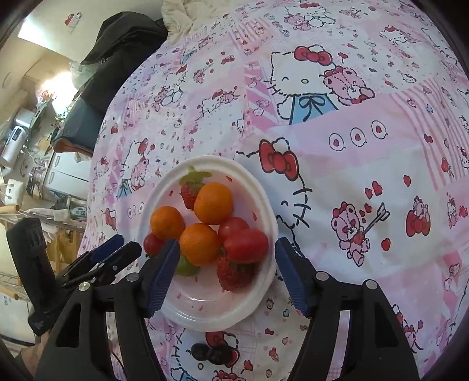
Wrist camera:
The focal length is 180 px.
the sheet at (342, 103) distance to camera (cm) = 13
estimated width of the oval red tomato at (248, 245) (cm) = 3
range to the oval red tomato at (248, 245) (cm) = 13
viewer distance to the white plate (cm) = 18
